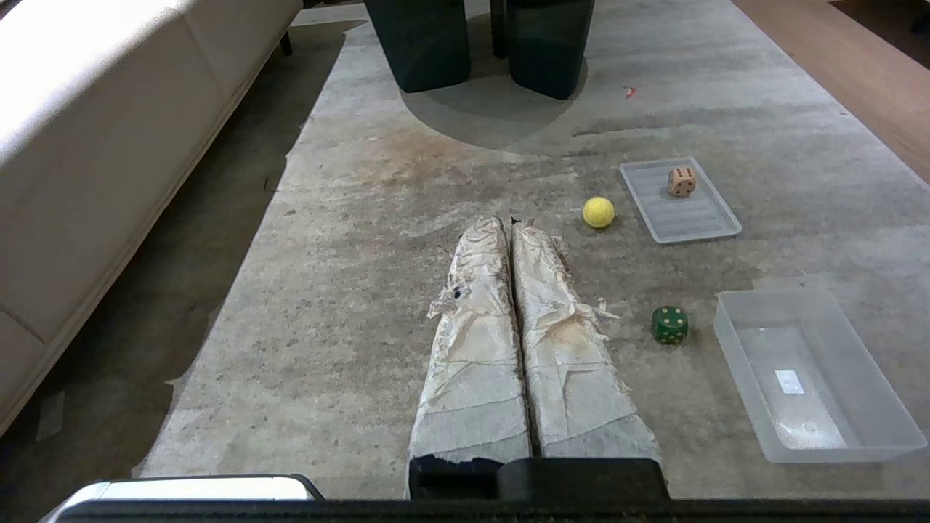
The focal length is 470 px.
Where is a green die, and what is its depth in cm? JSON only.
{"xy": [670, 318], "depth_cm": 79.0}
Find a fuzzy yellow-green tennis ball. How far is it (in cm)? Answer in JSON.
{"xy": [599, 208], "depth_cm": 98.8}
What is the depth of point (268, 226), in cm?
115.8
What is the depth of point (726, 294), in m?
0.807
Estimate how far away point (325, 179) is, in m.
1.256
